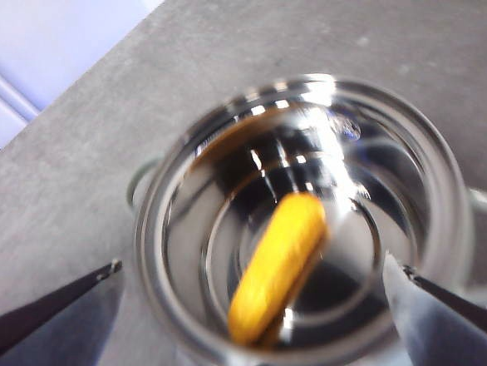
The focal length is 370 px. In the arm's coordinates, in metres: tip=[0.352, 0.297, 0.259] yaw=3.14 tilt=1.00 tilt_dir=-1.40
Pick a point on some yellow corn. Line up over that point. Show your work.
Yellow corn: at (277, 266)
Where the gripper would land: (304, 346)
Error right in the picture ~ -0.023 m
Error up in the picture ~ 0.071 m
Picture right, in the arm's axes = (cos(yaw), sin(yaw)) = (cos(3.14), sin(3.14)) = (-1.000, 0.002)
Picture up, in the arm's axes = (-sin(yaw), cos(yaw)) = (-0.002, -1.000)
Move = error right * picture right + error up * picture up = -0.023 * (-1.000, 0.002) + 0.071 * (-0.002, -1.000) = (0.023, -0.071) m
New position = tip + move = (0.352, 0.297) + (0.023, -0.071) = (0.375, 0.226) m
Distance to move = sqrt(0.023**2 + (-0.071)**2) = 0.075 m
Lined up before moving (within 0.02 m)? 0.075 >= 0.02, so no
